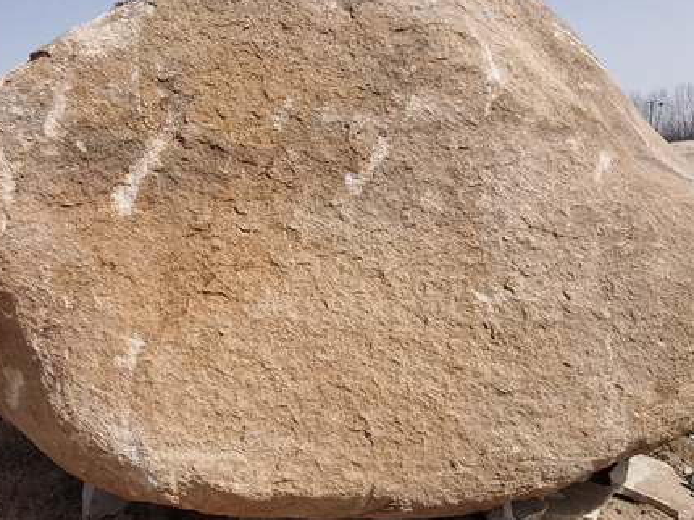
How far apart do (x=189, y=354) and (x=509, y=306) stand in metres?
0.99

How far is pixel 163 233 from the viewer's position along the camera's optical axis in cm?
207

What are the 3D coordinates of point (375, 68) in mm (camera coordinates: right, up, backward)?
(95, 644, -2161)

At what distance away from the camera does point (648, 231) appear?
2.16 m

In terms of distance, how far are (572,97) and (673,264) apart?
0.70 meters

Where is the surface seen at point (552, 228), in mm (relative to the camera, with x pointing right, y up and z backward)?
(666, 102, -2075)

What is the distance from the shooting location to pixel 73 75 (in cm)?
217

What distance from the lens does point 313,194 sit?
208cm

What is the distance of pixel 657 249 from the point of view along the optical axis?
214 cm

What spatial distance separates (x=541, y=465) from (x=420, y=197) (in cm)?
90

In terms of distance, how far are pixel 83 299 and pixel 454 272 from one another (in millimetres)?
1148

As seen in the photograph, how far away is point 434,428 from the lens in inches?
75.2

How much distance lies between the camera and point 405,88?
2148 millimetres

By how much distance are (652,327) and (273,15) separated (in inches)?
64.2

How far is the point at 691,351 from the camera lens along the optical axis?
2065 millimetres

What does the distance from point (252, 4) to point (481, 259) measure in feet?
3.85

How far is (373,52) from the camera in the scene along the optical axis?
85.7 inches

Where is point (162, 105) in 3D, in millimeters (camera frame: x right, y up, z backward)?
(-615, 513, -2148)
